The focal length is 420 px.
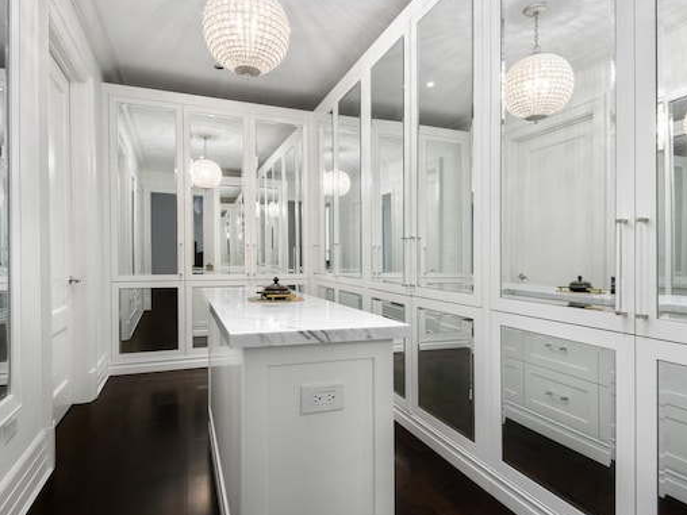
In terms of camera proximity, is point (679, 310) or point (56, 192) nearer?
point (679, 310)

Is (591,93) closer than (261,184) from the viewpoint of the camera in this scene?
Yes

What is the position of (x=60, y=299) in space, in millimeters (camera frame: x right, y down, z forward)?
(-2043, 303, 3073)

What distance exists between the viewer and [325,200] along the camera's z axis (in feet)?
14.7

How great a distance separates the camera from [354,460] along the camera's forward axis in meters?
1.44

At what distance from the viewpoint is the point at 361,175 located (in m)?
3.54

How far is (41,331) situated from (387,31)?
114 inches

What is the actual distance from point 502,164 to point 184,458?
2369mm

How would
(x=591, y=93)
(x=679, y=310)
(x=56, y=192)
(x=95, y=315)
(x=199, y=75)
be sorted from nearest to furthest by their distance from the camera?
(x=679, y=310), (x=591, y=93), (x=56, y=192), (x=95, y=315), (x=199, y=75)

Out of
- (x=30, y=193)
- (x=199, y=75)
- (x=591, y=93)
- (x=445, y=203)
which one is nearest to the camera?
(x=591, y=93)

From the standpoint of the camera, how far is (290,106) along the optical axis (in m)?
5.13

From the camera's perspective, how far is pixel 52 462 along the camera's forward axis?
2.31 meters

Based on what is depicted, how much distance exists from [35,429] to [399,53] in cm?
311

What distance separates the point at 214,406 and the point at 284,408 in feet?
4.19

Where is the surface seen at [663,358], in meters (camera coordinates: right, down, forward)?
(1.01, 0.32, 1.34)

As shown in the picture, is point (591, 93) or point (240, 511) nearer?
point (240, 511)

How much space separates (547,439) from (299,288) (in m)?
3.42

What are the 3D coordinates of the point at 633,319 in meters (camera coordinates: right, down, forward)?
(0.98, 0.21, 1.42)

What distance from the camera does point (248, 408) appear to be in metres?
1.32

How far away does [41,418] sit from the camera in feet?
7.29

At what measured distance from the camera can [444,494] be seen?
2064 mm

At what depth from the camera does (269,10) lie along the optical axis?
215 cm

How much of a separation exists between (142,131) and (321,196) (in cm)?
195
